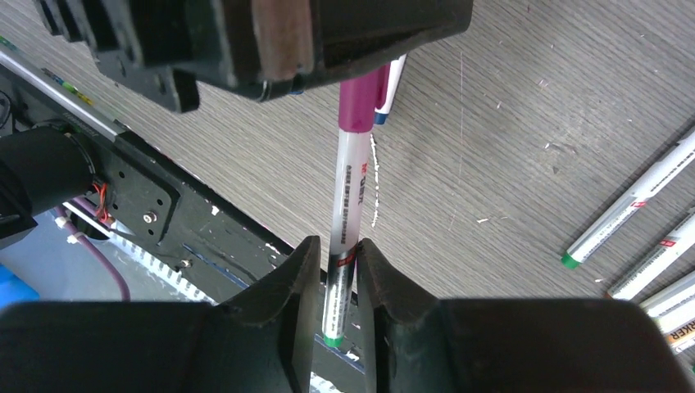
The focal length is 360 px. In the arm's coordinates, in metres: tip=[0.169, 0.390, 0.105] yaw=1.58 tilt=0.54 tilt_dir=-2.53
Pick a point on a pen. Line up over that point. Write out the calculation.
Pen: pixel (679, 155)
Spot straight below the gripper: (336, 243)
Gap right in the picture ~ 0.143 m
Gap up in the picture ~ 0.028 m
Picture right, in the arm's axes = (cos(yaw), sin(yaw)) = (cos(1.58), sin(1.58)) = (-0.009, 1.000)
Picture up, in the arm's axes = (-sin(yaw), cos(yaw)) = (-1.000, -0.009)
Move = gap right * picture right + gap up * picture up = 0.143 * (-0.009, 1.000) + 0.028 * (-1.000, -0.009) = (-0.029, 0.143) m
New position = tip + move = (0.169, 0.390) + (-0.029, 0.143) = (0.140, 0.533) m
Distance to move = sqrt((-0.029)**2 + 0.143**2) = 0.146 m
Lined up before the move (within 0.02 m)? 0.146 >= 0.02, so no
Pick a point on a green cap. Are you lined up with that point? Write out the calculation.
Green cap: pixel (570, 262)
Spot straight below the gripper: (336, 243)
Gap right in the picture ~ 0.115 m
Gap up in the picture ~ -0.042 m
Picture right, in the arm's axes = (cos(yaw), sin(yaw)) = (cos(1.58), sin(1.58)) = (-0.009, 1.000)
Picture up, in the arm's axes = (-sin(yaw), cos(yaw)) = (-1.000, -0.009)
Move = gap right * picture right + gap up * picture up = 0.115 * (-0.009, 1.000) + (-0.042) * (-1.000, -0.009) = (0.041, 0.115) m
New position = tip + move = (0.169, 0.390) + (0.041, 0.115) = (0.210, 0.505) m
Distance to move = sqrt(0.041**2 + 0.115**2) = 0.122 m
Lined up (within 0.02 m)? 0.122 >= 0.02, so no
